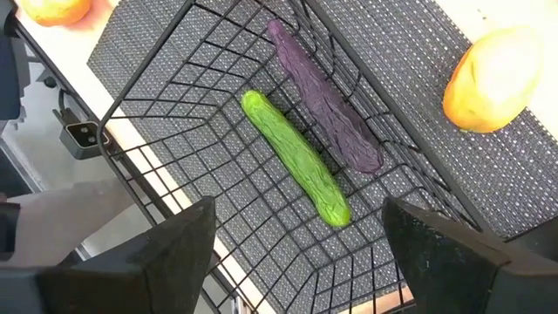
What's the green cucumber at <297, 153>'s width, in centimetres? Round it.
~3 centimetres

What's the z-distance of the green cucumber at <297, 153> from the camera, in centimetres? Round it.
~29 centimetres

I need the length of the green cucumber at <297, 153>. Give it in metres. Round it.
~0.17 metres

